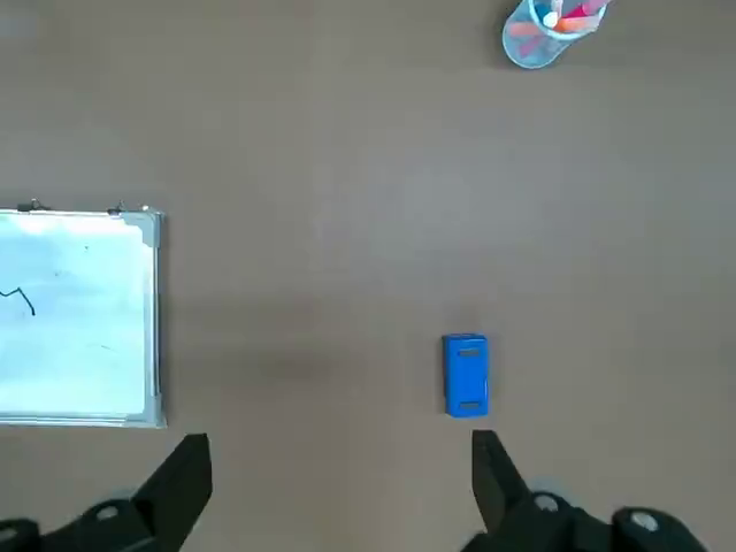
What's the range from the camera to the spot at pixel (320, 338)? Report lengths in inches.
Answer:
Close to 24.4 inches.
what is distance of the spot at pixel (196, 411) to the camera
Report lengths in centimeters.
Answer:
Estimated at 62.5 centimeters.
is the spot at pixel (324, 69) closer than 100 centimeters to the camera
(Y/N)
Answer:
Y.
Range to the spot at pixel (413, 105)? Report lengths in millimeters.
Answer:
Approximately 598 millimeters.
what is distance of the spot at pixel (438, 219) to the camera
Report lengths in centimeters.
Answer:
Its depth is about 61.0 centimeters.
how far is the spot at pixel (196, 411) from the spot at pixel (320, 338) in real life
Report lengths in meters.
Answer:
0.204 meters or so.
